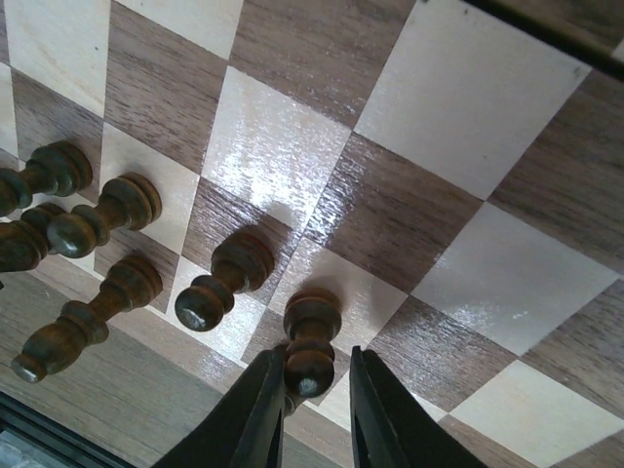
Question: Give the depth of the dark pawn at (310, 364) relative to the camera.
[1] 4.8 inches
[2] 3.4 inches
[3] 6.8 inches
Answer: 2

Question: Give the depth of the surface at (293, 156) relative to the camera.
[1] 3.4 inches
[2] 2.1 inches
Answer: 1

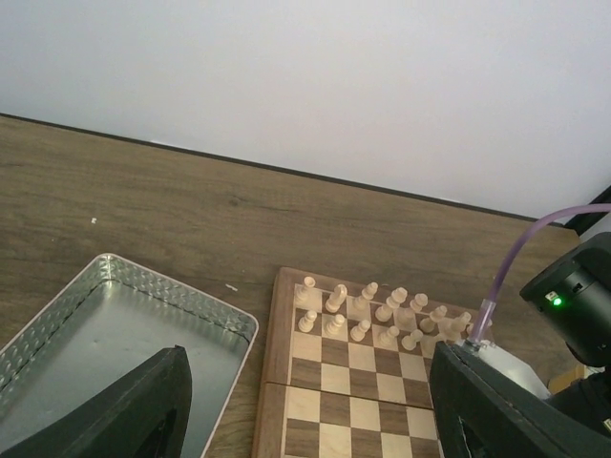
Question: Give the depth of the board at (362, 382) relative to the camera.
[1] 8.4 inches
[2] 15.0 inches
Answer: 2

Question: Give the depth of the surface at (333, 311) relative to the camera.
[1] 27.1 inches
[2] 16.8 inches
Answer: 2

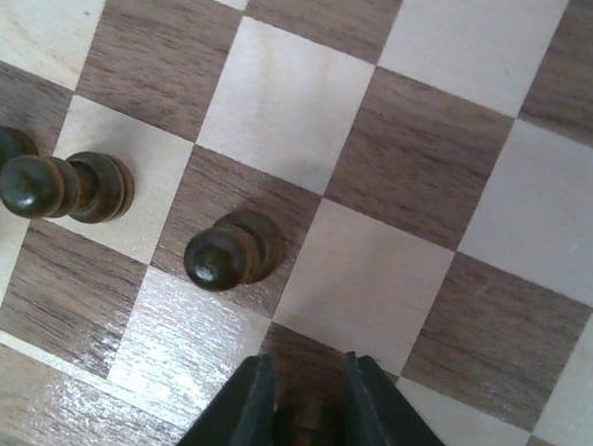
Question: Give the depth of the surface at (297, 440) relative to the camera.
[1] 5.9 inches
[2] 3.3 inches
Answer: 2

Question: Give the depth of the lone dark pawn at (229, 256) relative to the camera.
[1] 2.9 inches
[2] 6.2 inches
Answer: 1

